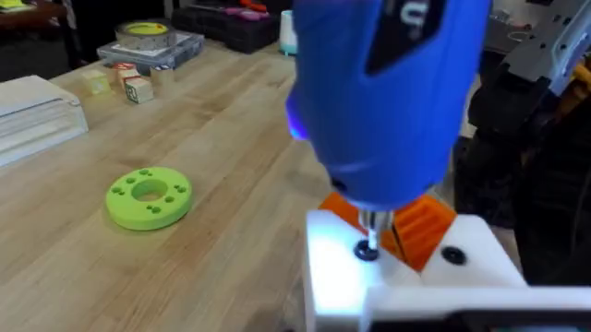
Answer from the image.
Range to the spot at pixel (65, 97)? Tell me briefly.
Along the camera's viewing axis, the spot at pixel (65, 97) is 455 millimetres out.
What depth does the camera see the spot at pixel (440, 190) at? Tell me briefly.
The spot at pixel (440, 190) sits 458 millimetres from the camera.
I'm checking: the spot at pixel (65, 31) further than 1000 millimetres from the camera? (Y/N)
Y
